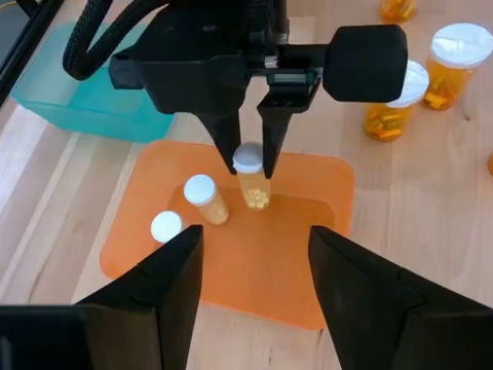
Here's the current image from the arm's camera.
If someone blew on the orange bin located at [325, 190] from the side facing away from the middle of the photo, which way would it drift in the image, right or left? left
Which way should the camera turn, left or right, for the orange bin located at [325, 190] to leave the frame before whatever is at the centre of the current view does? left
